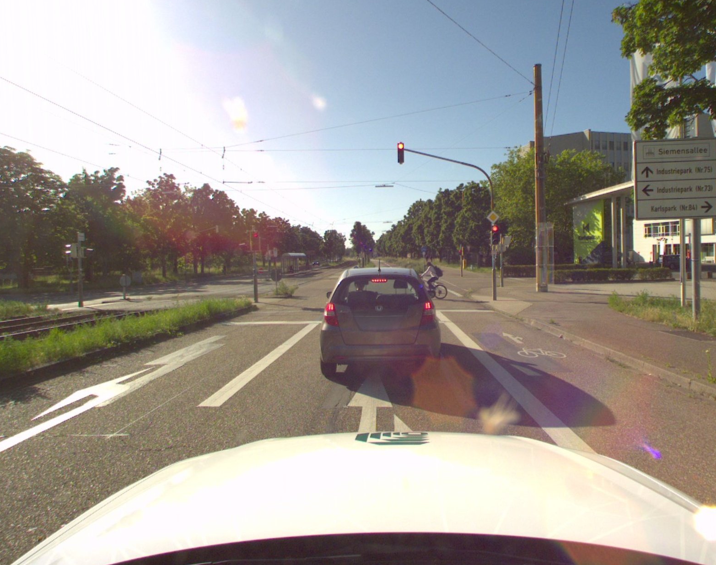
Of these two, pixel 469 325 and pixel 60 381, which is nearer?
pixel 60 381

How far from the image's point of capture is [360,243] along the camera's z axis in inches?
2233

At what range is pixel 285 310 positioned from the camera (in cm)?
1589

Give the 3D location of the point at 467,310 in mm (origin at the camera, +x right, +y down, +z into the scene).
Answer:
(3832, 923, 15089)

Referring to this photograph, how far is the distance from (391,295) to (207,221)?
65.2 metres

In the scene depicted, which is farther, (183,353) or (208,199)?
(208,199)

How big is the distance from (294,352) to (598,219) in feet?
157

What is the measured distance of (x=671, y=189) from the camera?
954 centimetres

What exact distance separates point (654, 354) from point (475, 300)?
12433 millimetres

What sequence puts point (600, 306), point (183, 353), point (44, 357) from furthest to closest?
point (600, 306), point (183, 353), point (44, 357)

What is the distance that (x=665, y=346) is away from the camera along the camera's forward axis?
7.22 metres

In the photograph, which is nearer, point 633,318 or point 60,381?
point 60,381

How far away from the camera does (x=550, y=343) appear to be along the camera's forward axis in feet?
27.9

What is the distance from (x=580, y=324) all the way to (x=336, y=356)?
6.88 metres

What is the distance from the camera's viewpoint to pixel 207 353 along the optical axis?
321 inches

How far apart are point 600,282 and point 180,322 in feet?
93.8

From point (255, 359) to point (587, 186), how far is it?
2025 inches

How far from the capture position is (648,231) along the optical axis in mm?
73775

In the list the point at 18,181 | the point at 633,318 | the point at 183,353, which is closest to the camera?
the point at 183,353

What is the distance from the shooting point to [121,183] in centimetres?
4670

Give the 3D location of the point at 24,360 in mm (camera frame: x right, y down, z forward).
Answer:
(-4573, 1052, 6501)

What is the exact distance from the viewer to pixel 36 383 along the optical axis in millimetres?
6375

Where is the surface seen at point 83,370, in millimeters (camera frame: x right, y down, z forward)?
(-4216, 1325, 7224)
